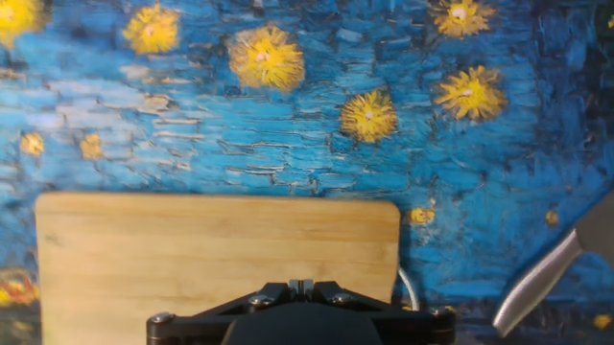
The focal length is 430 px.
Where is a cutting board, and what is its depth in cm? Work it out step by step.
Location: (146, 254)
Endpoints: (39, 268), (395, 268)
Apparent size = 395 - 39 = 356 px
True size ≈ 33.3 cm
Distance = focal length × true size / apparent size = 430 × 33.3 / 356 = 40.2 cm
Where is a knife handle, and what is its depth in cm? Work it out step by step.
Location: (540, 278)
Endpoints: (493, 326), (578, 241)
Apparent size = √((578 - 493)² + (326 - 241)²) = 120 px
True size ≈ 11.2 cm
Distance = focal length × true size / apparent size = 430 × 11.2 / 120 = 40.1 cm
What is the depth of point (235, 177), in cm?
41.0
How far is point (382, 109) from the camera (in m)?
0.400
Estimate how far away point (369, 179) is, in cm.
41.0
